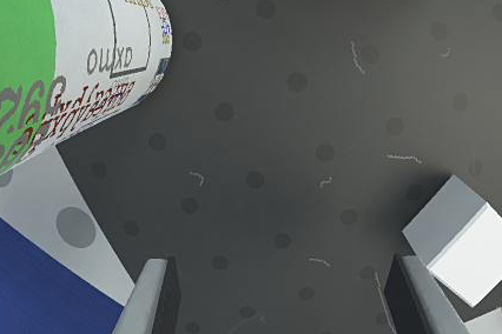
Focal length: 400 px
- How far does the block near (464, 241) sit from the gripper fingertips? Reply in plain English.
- It's 2.6 inches.
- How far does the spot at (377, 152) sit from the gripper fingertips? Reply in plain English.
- Around 2.6 inches, I'd say.
